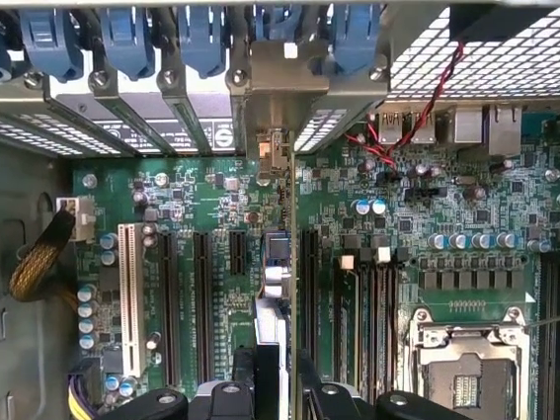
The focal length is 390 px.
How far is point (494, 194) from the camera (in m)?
0.226
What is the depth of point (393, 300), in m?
0.226
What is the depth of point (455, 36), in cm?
9.7
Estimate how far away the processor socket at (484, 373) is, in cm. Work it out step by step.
Real size ≈ 7.5 cm
Edges: (406, 373), (529, 373)
Size in the image = 529 - 406 = 123 px
Depth = focal length * real size / size in the image = 390 * 7.5 / 123 = 23.8 cm
